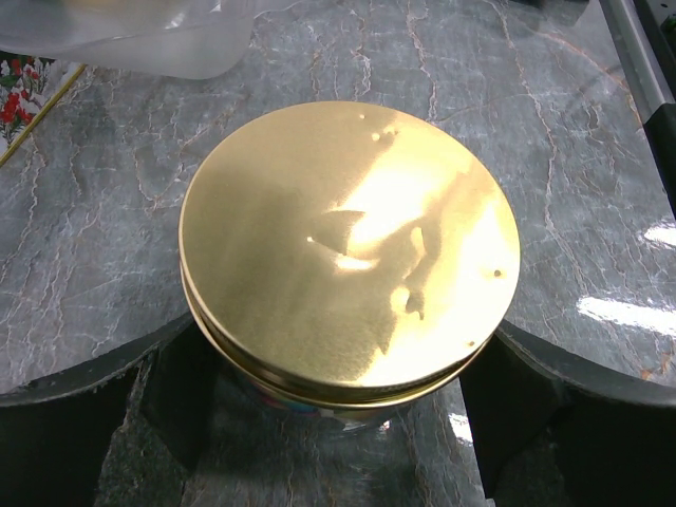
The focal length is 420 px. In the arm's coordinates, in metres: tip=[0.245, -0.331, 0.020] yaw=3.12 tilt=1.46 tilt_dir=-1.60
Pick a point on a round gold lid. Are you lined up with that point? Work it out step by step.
Round gold lid: at (349, 242)
Going straight down, the gripper lands at: (339, 306)
Error right in the picture ~ -0.004 m
Error up in the picture ~ -0.013 m (measured in the arm's xy plane; from this camera angle, the point appears above the landing spot)
Picture right, in the arm's axes = (cos(yaw), sin(yaw)) = (cos(3.12), sin(3.12)) = (-1.000, 0.022)
Picture up, in the arm's axes = (-sin(yaw), cos(yaw)) = (-0.022, -1.000)
Move = error right * picture right + error up * picture up = -0.004 * (-1.000, 0.022) + (-0.013) * (-0.022, -1.000) = (0.004, 0.013) m
Goal = tip + move = (0.245, -0.331) + (0.004, 0.013) = (0.249, -0.318) m
Distance to move = sqrt(0.004**2 + 0.013**2) = 0.014 m
Lined up (within 0.02 m)? 0.014 < 0.02, so yes
